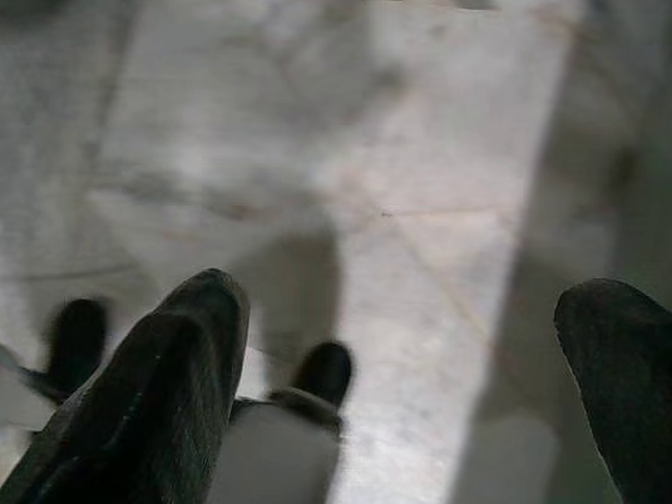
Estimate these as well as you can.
Based on this photo, what's the distance between point (370, 366) and point (443, 179)? I need it in centimetres.
25.9 cm

Estimate, in the real 3D scene, the distance from point (443, 433) to point (517, 84). I need it in centimetres.
46.9 cm

Depth of point (517, 84) from the viewer? I need it in centimetres.
67.3 cm

From point (360, 24), how far is point (202, 232)? I need it in centimetres.
34.5 cm

Taking 30 cm as the threshold, is point (443, 433) beyond it from the camera? Yes or no?
yes

